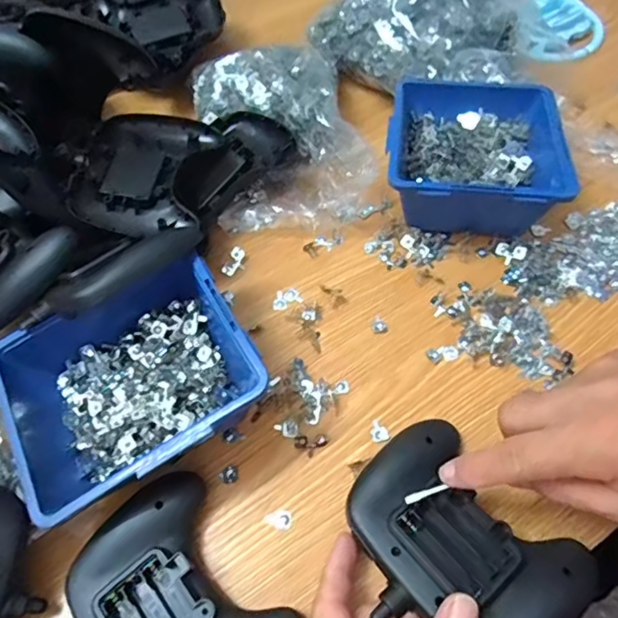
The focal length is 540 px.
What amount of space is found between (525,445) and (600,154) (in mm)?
309

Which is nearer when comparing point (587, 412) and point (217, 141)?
point (587, 412)

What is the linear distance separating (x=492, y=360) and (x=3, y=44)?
384 mm

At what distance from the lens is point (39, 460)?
0.302m

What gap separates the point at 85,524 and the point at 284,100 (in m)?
0.331

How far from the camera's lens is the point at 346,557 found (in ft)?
0.925

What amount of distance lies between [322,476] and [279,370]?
2.92 inches

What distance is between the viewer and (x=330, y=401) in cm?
34.7

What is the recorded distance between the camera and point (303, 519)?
312mm

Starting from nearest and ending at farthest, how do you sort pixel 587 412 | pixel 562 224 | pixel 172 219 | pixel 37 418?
pixel 587 412 → pixel 37 418 → pixel 172 219 → pixel 562 224

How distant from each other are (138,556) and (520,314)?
11.01 inches

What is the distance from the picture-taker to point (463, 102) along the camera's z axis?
441mm

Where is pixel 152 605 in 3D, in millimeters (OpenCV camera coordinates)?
(-82, 155, 283)

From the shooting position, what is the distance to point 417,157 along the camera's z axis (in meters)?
0.429

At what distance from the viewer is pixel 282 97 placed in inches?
16.96

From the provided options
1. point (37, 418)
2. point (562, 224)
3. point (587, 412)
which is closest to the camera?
point (587, 412)

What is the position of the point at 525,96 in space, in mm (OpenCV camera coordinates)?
(171, -169, 430)

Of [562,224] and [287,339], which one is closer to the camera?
[287,339]

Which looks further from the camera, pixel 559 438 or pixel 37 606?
pixel 37 606

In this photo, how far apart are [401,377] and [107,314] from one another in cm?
20.8

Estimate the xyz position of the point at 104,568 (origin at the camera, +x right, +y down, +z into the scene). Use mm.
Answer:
(-108, 138, 287)

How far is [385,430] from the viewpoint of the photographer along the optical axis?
1.102 feet

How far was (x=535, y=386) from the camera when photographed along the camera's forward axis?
346mm
